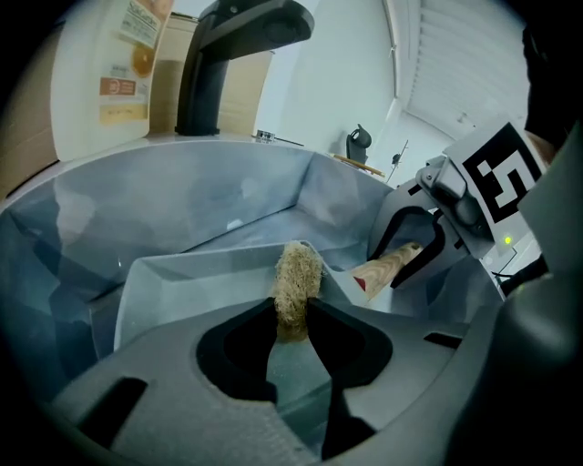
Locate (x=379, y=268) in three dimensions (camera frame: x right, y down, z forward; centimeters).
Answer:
(10.2, 4.4, 14.1)

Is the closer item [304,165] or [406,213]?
[406,213]

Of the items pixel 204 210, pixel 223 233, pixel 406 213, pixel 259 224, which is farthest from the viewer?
pixel 259 224

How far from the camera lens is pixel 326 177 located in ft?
0.865

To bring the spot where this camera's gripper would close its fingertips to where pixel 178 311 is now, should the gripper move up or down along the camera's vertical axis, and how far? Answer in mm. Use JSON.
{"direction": "down", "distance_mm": 24}

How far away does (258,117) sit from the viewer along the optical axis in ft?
0.868

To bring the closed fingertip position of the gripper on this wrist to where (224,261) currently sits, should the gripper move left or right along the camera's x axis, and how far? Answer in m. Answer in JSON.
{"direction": "left", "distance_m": 0.081}

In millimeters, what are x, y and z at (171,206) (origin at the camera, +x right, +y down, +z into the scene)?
(-119, -25, 110)

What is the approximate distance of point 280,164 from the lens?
0.204 m

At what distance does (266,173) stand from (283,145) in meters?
0.056

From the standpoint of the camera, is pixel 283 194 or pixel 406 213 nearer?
pixel 406 213

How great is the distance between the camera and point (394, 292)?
0.180 meters

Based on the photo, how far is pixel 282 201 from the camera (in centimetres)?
27.6

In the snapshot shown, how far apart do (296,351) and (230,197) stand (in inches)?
7.34

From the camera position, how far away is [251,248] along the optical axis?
147 mm

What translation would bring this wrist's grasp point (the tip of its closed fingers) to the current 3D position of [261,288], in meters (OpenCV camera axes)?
(-0.041, 0.011, 0.036)

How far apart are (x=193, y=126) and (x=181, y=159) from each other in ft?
0.193

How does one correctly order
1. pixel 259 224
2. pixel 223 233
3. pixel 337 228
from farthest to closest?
pixel 337 228 → pixel 259 224 → pixel 223 233

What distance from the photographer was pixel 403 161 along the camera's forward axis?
9.104 feet

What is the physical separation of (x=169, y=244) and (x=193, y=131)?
0.132 meters

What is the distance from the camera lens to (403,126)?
2446 mm

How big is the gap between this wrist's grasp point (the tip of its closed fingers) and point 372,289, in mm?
81

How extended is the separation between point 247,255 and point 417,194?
0.192 metres

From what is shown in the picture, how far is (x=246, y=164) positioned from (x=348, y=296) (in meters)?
0.187

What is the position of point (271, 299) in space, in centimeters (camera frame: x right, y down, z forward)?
(-1.4, 5.1, 9.4)

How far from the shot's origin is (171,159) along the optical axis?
0.088 metres

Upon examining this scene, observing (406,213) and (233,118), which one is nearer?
(406,213)
